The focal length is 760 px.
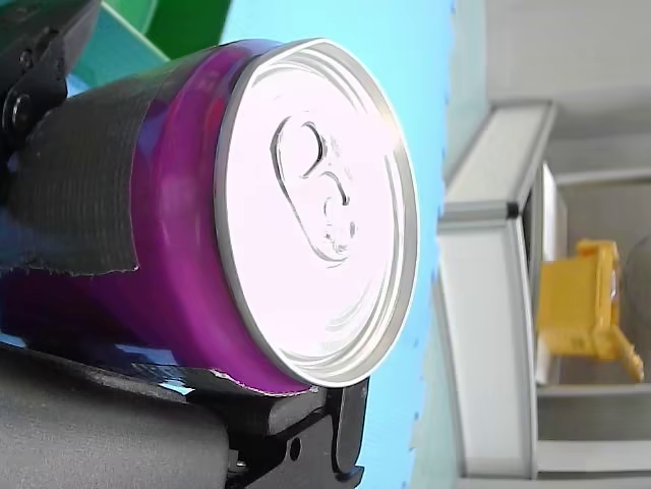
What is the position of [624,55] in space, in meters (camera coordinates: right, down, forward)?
(0.915, -0.446, 1.808)

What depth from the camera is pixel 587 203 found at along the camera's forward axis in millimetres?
1890

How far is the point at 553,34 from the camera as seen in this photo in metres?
1.964

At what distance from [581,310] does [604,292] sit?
6.8 centimetres

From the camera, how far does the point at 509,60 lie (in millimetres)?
2043

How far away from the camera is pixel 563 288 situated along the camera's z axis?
1.563 meters

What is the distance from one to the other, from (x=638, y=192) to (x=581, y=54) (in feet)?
1.382

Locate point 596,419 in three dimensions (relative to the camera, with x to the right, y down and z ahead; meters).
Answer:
(0.771, 0.523, 1.665)

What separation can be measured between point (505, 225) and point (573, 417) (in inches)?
26.13

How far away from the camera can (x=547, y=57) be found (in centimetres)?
196.2

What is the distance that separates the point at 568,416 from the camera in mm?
1716

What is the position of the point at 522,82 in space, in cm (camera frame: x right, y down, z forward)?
(64.6, -37.9, 200.0)

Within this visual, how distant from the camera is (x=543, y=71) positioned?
77.21 inches

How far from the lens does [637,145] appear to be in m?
1.922

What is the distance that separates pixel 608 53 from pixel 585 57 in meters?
0.077

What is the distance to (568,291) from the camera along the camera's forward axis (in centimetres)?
155.4
